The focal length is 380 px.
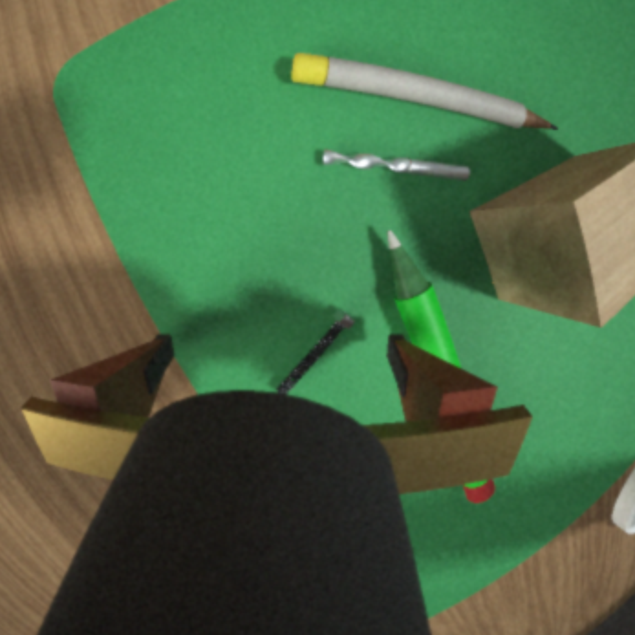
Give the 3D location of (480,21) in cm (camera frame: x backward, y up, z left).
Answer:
(-12.3, 13.2, -8.0)

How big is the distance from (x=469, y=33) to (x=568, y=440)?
22.3cm

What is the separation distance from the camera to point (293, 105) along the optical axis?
12.1 cm

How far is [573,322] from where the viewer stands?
0.164 m

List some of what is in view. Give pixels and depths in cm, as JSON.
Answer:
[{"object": "block", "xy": [586, 231], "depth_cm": 8.7}, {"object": "marker", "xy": [427, 328], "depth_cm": 13.3}, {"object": "bolt", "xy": [317, 352], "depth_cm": 13.8}]

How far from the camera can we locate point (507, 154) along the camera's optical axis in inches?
5.47

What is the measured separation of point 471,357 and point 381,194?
8.1 cm

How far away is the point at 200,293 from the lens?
0.433ft

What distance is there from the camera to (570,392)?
174mm

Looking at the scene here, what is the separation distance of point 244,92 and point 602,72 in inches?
8.03

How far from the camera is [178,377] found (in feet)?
0.457

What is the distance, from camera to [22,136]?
0.107 m

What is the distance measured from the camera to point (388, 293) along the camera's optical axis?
0.469 ft

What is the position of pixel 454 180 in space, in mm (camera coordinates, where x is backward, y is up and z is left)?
(-137, 53, -56)
